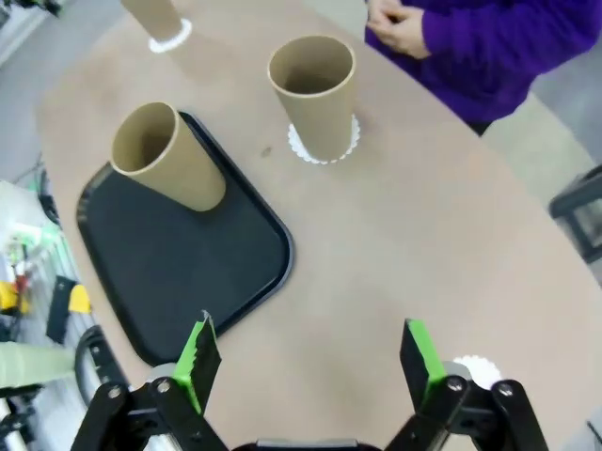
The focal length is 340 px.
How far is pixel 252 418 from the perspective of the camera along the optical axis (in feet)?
1.223

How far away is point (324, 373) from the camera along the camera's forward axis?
37.5cm

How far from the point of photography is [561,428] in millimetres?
302

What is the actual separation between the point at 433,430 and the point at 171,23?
0.701 m

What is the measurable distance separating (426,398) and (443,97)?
1.893 ft

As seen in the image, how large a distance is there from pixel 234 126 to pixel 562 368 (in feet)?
1.862

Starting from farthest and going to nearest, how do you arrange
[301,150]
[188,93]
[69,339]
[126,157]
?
[69,339] > [188,93] > [301,150] > [126,157]

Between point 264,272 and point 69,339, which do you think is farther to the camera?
point 69,339

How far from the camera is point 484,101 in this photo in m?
0.513

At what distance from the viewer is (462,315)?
36.6 cm

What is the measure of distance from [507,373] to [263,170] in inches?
16.15

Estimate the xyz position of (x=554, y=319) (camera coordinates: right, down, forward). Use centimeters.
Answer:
(31.5, 10.8, 34.2)

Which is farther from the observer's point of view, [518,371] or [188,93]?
[188,93]

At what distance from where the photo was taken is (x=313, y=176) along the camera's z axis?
439 millimetres

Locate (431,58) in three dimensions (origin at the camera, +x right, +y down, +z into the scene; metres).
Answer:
(0.207, -0.291, 0.485)

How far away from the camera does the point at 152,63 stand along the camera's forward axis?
556 millimetres

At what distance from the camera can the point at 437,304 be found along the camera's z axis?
37.4 cm

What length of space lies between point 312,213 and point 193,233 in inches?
6.41

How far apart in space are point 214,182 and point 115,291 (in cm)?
22.2

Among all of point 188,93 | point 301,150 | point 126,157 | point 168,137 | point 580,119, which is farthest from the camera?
point 580,119

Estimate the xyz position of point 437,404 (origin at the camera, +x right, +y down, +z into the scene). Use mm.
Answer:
(36, 47, 81)

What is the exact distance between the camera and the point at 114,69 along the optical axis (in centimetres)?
57.8

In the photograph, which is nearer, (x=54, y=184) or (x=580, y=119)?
(x=54, y=184)
